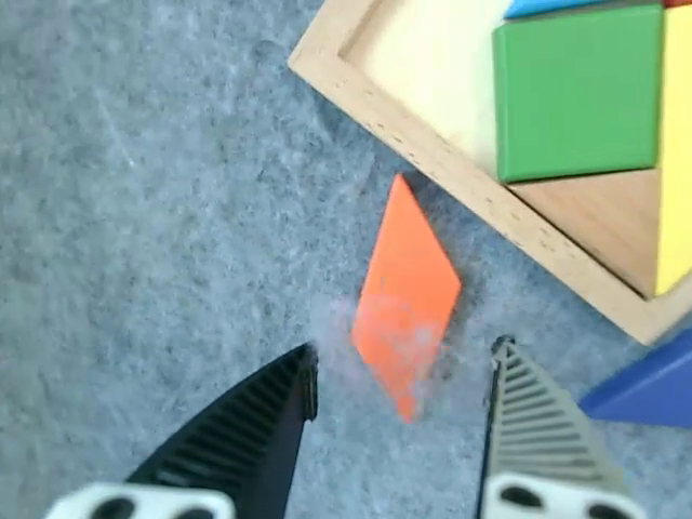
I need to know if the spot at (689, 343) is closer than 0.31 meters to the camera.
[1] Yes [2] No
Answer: 1
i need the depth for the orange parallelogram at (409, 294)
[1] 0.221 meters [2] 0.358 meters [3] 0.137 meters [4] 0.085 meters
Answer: 3
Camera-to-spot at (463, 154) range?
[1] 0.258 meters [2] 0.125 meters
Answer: 2
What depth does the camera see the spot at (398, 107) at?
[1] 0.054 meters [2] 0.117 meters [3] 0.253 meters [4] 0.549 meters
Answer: 2
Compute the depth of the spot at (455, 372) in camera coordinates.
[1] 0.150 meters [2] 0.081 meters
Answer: 1
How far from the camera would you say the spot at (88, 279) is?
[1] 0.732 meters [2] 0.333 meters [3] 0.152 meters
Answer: 3
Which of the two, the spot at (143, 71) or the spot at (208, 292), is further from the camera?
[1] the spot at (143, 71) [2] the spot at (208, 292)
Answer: 2
